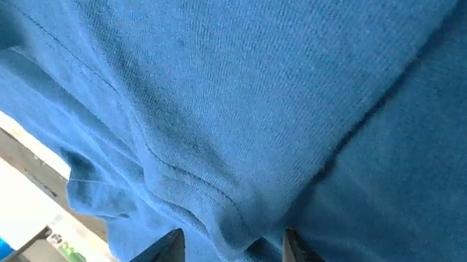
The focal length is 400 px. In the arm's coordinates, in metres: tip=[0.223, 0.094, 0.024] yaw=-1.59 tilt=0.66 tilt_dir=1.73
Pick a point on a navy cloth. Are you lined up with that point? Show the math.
Navy cloth: at (358, 97)
Spot straight below the gripper: (236, 234)
Error right in the picture ≈ 0.028 m
Error up in the picture ≈ 0.080 m
Picture right, in the arm's axes = (cos(yaw), sin(yaw)) = (cos(-1.59), sin(-1.59)) = (-0.019, -1.000)
Picture up, in the arm's axes = (-sin(yaw), cos(yaw)) = (1.000, -0.019)
Move = error right · picture right + error up · picture up = 0.028 · (-0.019, -1.000) + 0.080 · (1.000, -0.019) = (0.079, -0.030) m
Target = tip + move = (0.223, 0.094) + (0.079, -0.030) = (0.302, 0.064) m
Distance to move = √(0.079² + (-0.030)²) = 0.085 m
Lined up (within 0.02 m)? 0.085 ≥ 0.02, so no
